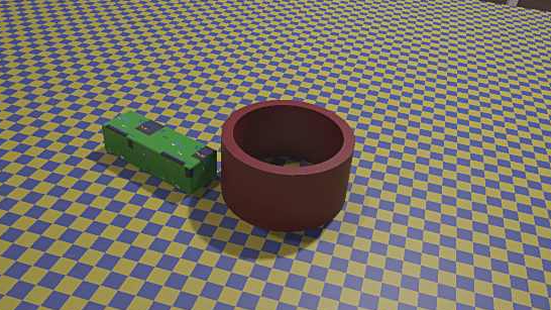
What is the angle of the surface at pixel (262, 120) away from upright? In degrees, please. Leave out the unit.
0
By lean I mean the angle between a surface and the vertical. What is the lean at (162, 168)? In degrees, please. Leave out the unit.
0
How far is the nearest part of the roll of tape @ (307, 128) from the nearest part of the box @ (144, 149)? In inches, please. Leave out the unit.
0.2
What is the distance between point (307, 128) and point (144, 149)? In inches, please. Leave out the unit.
4.7
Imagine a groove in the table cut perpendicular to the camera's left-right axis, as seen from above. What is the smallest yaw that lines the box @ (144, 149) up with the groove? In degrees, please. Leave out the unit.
58
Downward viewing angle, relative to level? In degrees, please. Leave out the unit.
36
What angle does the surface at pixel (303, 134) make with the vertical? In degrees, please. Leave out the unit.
0
